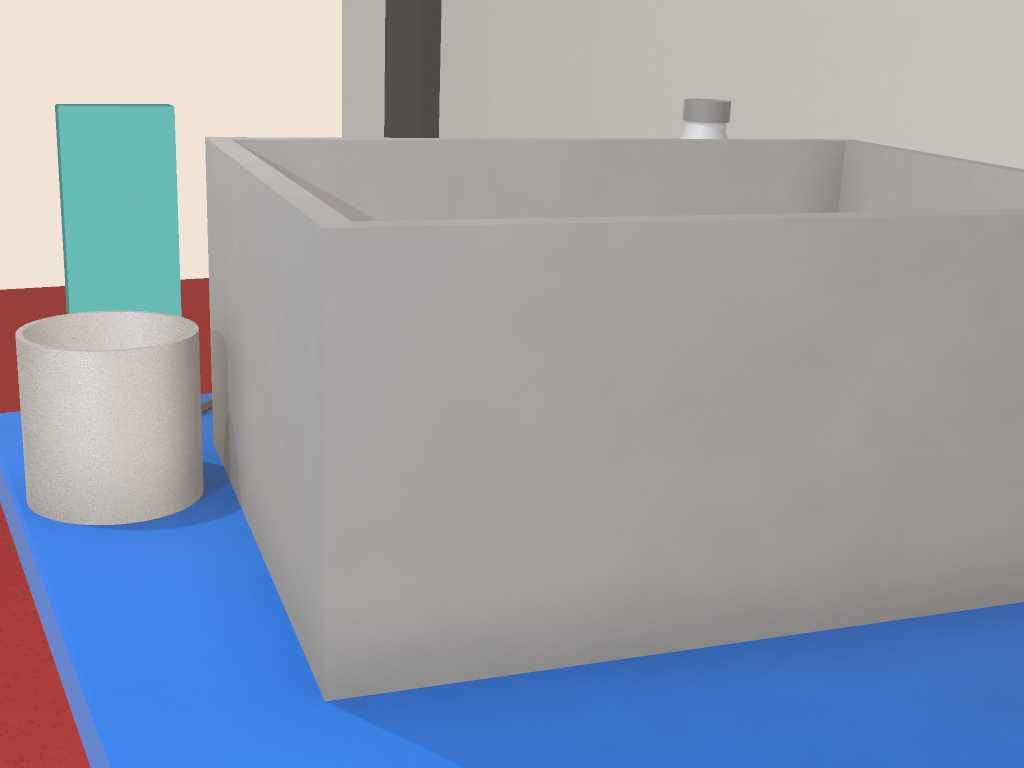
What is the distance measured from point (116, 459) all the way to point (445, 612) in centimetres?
21.5

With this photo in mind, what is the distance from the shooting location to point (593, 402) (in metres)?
0.472

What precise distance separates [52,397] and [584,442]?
0.885 feet

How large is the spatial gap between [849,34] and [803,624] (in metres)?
3.914

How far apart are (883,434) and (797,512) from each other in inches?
1.84

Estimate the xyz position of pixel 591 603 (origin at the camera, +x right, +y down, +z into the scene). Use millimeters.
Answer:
(30, 83, 495)

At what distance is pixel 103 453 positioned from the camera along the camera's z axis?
1.994 ft

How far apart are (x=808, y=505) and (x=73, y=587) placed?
0.306 m

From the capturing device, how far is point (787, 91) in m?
4.335

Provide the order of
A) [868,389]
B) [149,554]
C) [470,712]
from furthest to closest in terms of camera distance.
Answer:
[149,554] → [868,389] → [470,712]

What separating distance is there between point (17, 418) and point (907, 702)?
530 mm

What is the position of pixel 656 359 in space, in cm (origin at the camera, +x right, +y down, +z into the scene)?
(5.3, -0.9, 47.6)

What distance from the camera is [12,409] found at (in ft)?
11.456

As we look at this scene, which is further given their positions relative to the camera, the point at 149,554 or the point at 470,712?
the point at 149,554

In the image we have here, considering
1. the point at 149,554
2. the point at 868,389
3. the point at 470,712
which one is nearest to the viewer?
the point at 470,712

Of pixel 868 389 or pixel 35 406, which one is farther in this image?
pixel 35 406

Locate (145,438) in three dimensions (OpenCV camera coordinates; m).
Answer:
(-0.172, 0.026, 0.614)

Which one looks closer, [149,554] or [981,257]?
[981,257]

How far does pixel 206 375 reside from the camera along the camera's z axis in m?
3.878

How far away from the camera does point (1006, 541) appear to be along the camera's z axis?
558 mm

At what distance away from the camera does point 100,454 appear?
1.994ft

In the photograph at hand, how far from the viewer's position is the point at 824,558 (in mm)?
527

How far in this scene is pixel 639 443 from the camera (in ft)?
1.586
